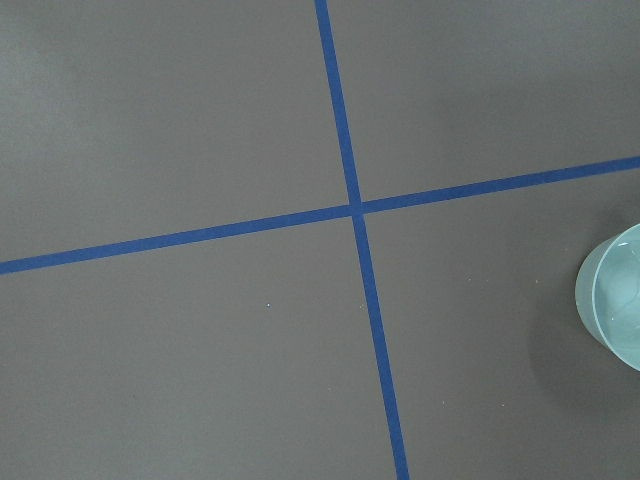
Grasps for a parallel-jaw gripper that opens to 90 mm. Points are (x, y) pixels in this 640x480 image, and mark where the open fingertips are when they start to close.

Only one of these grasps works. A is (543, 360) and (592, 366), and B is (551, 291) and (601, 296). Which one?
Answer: B

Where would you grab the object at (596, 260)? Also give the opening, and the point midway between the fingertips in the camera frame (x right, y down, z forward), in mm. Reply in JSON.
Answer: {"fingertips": [[557, 285], [596, 288]], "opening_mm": 33, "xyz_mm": [213, 38, 384]}

